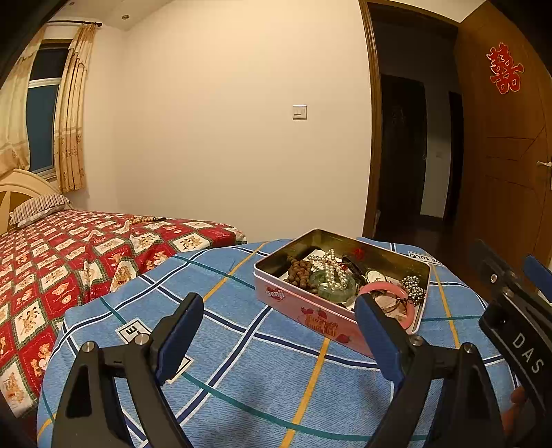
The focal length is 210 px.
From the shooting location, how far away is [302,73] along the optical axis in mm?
1023

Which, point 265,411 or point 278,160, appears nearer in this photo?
point 265,411

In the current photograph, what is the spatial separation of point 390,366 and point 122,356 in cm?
9.9

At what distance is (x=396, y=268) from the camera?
0.920 feet

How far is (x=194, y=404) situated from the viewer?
0.412 ft

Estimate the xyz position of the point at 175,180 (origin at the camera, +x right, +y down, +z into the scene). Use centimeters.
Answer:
(-82.6, -45.9, 151.9)

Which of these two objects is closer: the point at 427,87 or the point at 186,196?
the point at 186,196

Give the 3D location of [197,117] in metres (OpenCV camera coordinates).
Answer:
(-0.591, -0.875, 1.285)

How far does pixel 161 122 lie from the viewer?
1352 mm

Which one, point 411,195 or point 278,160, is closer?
point 278,160

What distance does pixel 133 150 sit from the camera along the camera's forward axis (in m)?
1.51

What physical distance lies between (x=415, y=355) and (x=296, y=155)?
1308mm

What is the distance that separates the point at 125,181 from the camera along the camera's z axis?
1.66m

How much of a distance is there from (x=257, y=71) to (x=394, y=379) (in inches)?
60.75

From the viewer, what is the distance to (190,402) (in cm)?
12.7

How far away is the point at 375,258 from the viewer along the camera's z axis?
0.981 feet

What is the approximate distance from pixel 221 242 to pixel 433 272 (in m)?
0.46
